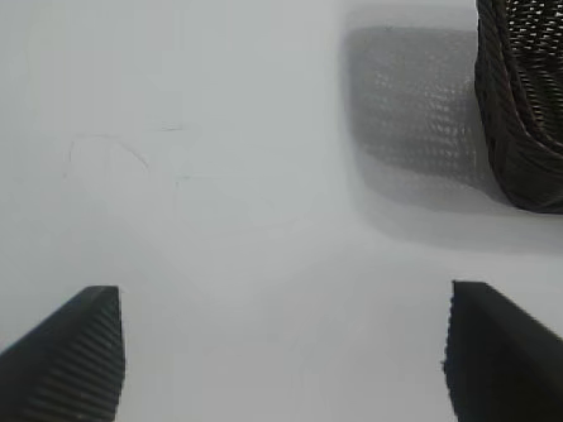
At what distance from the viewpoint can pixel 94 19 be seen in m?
0.515

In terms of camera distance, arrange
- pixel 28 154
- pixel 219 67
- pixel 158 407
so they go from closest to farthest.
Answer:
pixel 158 407 → pixel 28 154 → pixel 219 67

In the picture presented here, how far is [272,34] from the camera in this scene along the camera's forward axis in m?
0.519

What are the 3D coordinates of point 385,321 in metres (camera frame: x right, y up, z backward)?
(0.060, -0.064, -0.384)

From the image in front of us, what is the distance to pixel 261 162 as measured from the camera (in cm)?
44.4

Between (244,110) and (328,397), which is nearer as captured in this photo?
(328,397)

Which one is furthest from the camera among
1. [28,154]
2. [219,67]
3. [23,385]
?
[219,67]

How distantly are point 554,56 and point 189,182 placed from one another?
304 millimetres

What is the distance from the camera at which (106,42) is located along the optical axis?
0.501 meters

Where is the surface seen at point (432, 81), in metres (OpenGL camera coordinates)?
(0.117, 0.101, -0.500)

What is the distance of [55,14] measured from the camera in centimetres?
51.5

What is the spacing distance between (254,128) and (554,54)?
0.246 meters

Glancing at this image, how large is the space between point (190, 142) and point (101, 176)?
6.4 cm

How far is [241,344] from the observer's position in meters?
0.370

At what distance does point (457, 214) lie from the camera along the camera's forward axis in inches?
16.93

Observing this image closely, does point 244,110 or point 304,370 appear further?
point 244,110

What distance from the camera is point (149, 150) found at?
44.4 centimetres

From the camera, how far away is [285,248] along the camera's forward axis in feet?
1.337

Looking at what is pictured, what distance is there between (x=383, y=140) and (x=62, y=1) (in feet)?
0.930

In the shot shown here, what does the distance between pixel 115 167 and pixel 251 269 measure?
11.8cm

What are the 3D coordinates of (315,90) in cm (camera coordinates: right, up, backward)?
(2.6, 9.1, -48.7)

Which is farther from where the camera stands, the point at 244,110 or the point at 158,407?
the point at 244,110

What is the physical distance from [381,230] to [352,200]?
0.095ft
